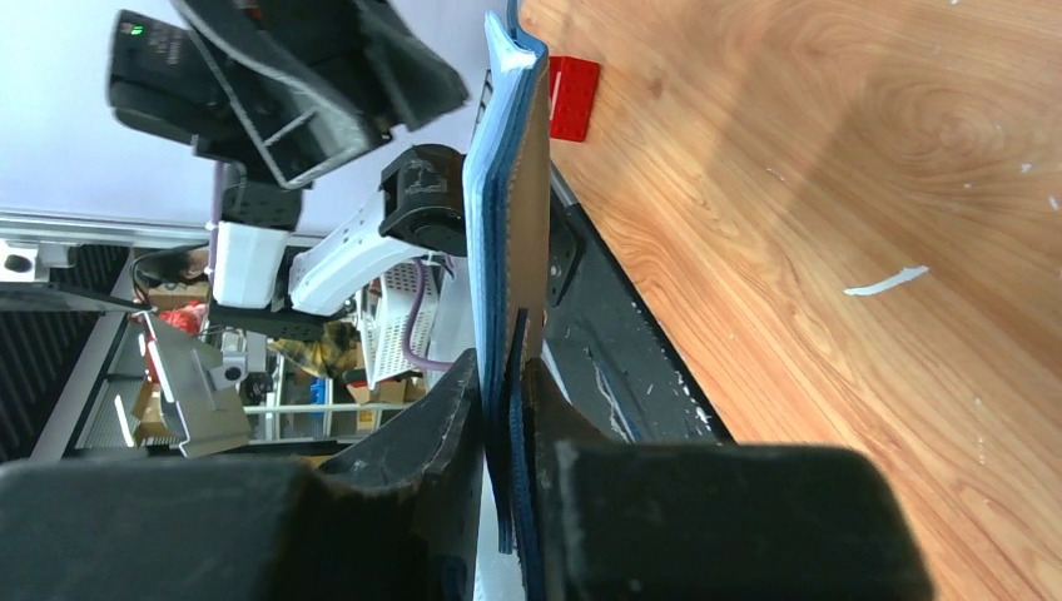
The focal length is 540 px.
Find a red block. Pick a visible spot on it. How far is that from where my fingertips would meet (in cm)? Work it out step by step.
Where the fingertips would meet: at (504, 362), depth ≈ 14.9 cm
Red block: at (572, 71), depth ≈ 43.2 cm
Forward = object depth - fingertip depth = 43.2 - 14.9 = 28.3 cm
Right of the fingertips ≈ 4.4 cm
Down from the fingertips ≈ -20.0 cm
Straight-line distance = √(forward² + right² + down²) = √(28.3² + 4.4² + (-20.0)²) = 34.9 cm
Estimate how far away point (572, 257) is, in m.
0.45
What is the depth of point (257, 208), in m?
0.40
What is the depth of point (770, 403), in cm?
25.8
